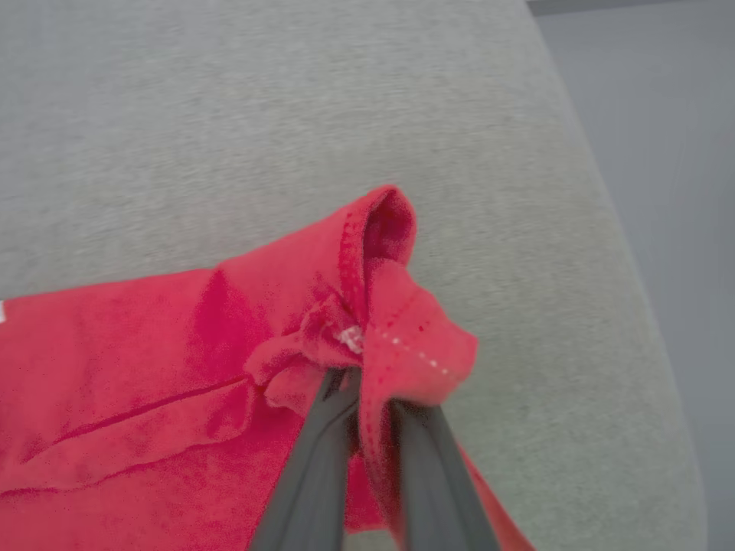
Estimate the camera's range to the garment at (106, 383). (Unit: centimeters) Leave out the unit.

16.2

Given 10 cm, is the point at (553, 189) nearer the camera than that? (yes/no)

no

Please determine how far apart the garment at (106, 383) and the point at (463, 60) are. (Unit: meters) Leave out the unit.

0.278

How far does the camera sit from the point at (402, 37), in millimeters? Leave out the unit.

256

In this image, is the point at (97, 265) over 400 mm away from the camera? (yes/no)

no

